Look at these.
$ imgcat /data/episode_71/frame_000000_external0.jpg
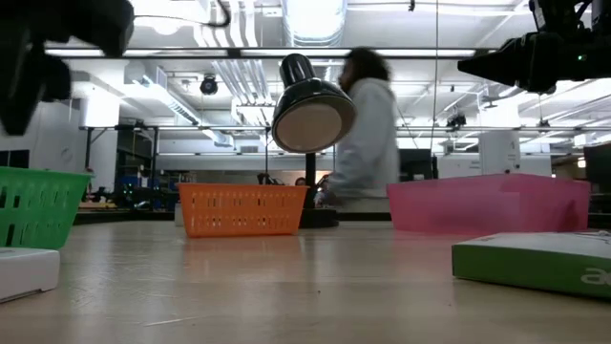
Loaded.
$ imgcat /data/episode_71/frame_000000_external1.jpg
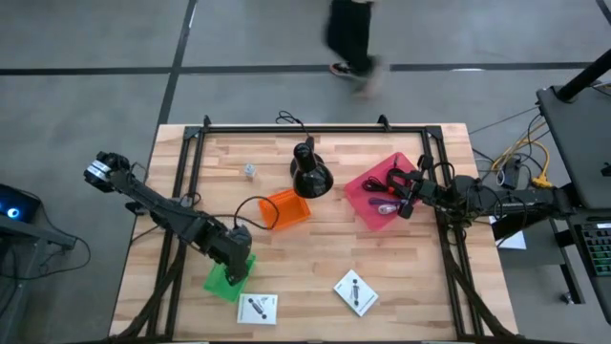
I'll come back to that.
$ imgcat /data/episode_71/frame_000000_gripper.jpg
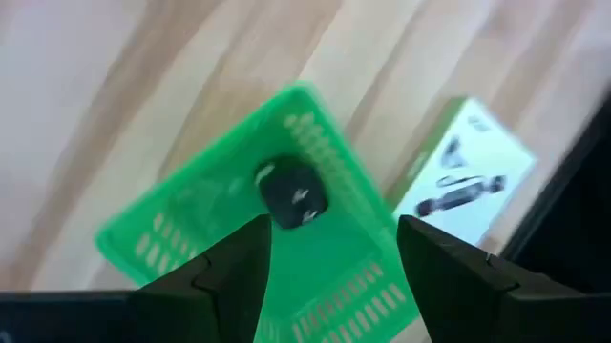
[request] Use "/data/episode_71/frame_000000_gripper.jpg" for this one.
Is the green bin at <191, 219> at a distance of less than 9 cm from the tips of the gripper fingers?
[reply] no
